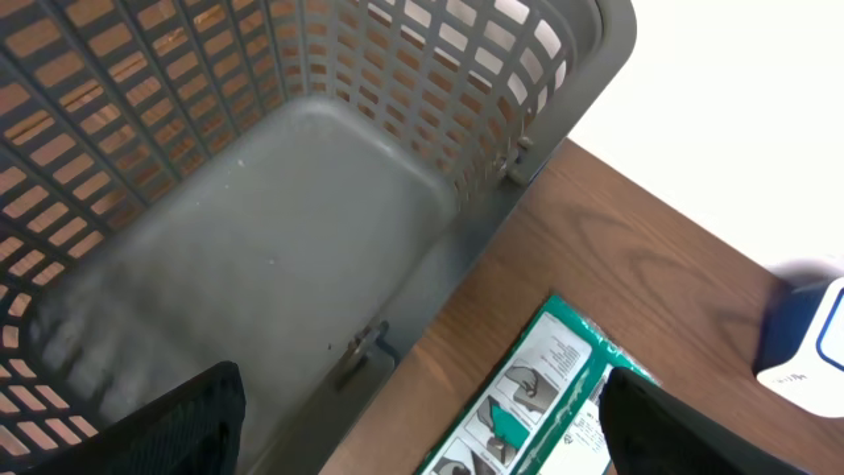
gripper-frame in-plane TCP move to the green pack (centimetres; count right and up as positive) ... [9.2, -26.0]
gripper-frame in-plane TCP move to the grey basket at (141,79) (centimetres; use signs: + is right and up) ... [-20.9, 3.9]
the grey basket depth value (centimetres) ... 31.3
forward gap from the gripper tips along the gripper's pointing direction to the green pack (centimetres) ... 20.4
